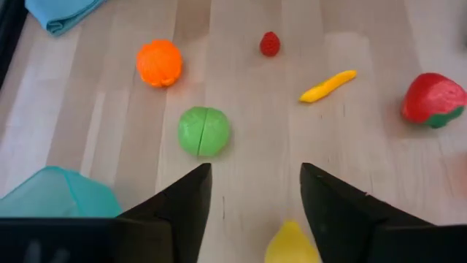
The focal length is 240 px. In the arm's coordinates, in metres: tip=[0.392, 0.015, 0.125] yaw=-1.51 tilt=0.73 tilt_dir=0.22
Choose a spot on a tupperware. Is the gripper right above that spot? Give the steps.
Tupperware: pixel (54, 191)
Spot straight below the gripper: (266, 200)
Offset right in the image ≈ -0.169 m
Offset up in the image ≈ 0.004 m
Image right, in the arm's axes = (cos(yaw), sin(yaw)) = (cos(-1.51), sin(-1.51)) = (0.061, -0.998)
Image up, in the arm's axes = (-sin(yaw), cos(yaw)) = (0.998, 0.061)
Move = offset right · image right + offset up · image up = -0.169 · (0.061, -0.998) + 0.004 · (0.998, 0.061) = (-0.006, 0.169) m
Goal = tip + move = (0.392, 0.015) + (-0.006, 0.169) = (0.386, 0.184) m
Length of the move = √((-0.006)² + 0.169²) = 0.169 m
Lined up (within 0.02 m)? 0.169 ≥ 0.02, so no
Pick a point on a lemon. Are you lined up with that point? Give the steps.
Lemon: pixel (292, 245)
Spot straight below the gripper: (266, 200)
Offset right in the image ≈ 0.020 m
Offset up in the image ≈ -0.036 m
Image right, in the arm's axes = (cos(yaw), sin(yaw)) = (cos(-1.51), sin(-1.51)) = (0.061, -0.998)
Image up, in the arm's axes = (-sin(yaw), cos(yaw)) = (0.998, 0.061)
Move = offset right · image right + offset up · image up = 0.020 · (0.061, -0.998) + (-0.036) · (0.998, 0.061) = (-0.035, -0.022) m
Goal = tip + move = (0.392, 0.015) + (-0.035, -0.022) = (0.357, -0.007) m
Length of the move = √((-0.035)² + (-0.022)²) = 0.041 m
Lined up (within 0.02 m)? 0.041 ≥ 0.02, so no
